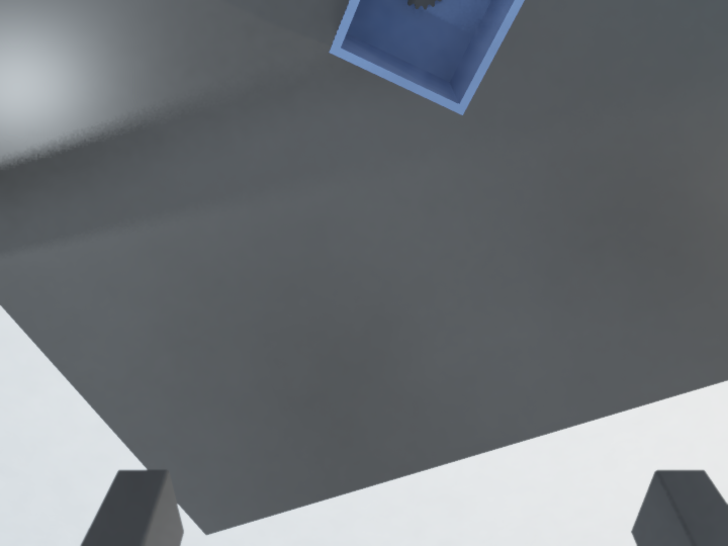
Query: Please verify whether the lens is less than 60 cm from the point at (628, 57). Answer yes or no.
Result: yes
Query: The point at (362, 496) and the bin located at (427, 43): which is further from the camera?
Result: The point at (362, 496) is the more distant one.
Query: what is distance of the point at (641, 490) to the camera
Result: The point at (641, 490) sits about 152.9 cm away.
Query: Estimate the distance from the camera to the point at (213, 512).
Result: I'd estimate 67.0 cm.
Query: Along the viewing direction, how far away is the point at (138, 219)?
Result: I'd estimate 49.2 cm.
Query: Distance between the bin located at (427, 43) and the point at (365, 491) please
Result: Approximately 134.5 cm.
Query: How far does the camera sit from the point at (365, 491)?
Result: That's 155.2 cm.
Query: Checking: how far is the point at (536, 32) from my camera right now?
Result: Roughly 41.4 cm from the viewpoint.
